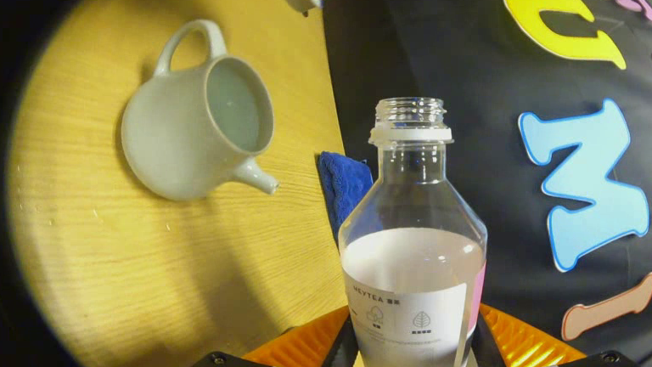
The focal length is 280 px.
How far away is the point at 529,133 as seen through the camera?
386mm

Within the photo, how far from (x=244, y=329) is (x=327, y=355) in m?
0.136

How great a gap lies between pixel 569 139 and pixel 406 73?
0.364 m

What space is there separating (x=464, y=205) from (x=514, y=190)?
40.9cm

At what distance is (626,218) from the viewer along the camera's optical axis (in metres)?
0.277

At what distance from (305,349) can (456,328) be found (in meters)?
0.062

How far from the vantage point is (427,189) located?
9.0 centimetres

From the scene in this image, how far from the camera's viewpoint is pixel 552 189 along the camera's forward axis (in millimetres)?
361

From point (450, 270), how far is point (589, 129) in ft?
1.816

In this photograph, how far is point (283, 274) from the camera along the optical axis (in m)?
0.271

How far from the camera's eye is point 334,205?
0.408m

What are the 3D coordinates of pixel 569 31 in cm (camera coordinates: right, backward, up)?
(51.8, -33.9, 43.4)

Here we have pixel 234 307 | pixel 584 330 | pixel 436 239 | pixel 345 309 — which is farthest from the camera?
pixel 584 330

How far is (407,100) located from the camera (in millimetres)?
90

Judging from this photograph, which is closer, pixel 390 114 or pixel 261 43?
pixel 390 114

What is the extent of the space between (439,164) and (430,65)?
490mm

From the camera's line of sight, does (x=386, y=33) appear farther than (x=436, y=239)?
Yes

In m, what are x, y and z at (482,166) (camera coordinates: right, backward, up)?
(0.275, -0.421, 0.036)

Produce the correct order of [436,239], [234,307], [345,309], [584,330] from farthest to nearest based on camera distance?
[584,330]
[234,307]
[345,309]
[436,239]

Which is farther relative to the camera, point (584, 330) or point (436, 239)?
point (584, 330)

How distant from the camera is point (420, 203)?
8.8 cm

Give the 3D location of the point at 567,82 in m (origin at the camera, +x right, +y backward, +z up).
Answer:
(0.470, -0.352, 0.254)

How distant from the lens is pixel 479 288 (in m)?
0.081
